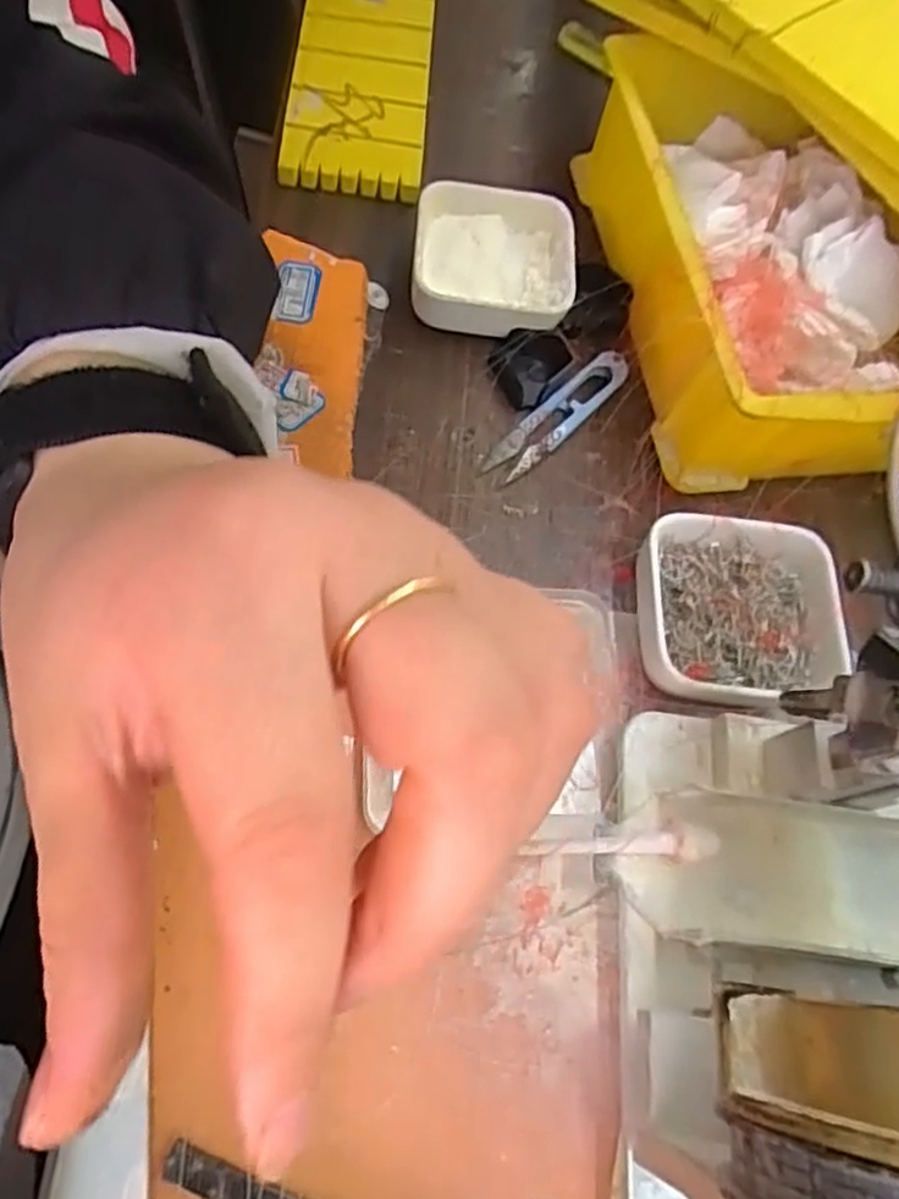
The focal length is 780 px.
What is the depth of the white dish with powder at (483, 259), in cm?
41.3
